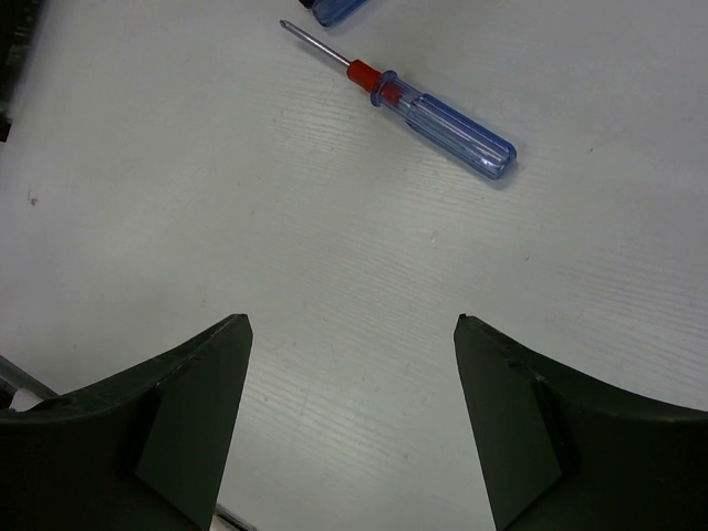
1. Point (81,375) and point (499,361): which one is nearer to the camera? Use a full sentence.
Comparing how far point (81,375) and point (499,361) are from the camera, the nearer is point (499,361).
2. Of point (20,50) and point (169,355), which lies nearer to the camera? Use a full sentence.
The nearer to the camera, of point (20,50) and point (169,355), is point (169,355).
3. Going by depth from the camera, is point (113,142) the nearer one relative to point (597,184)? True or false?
False.
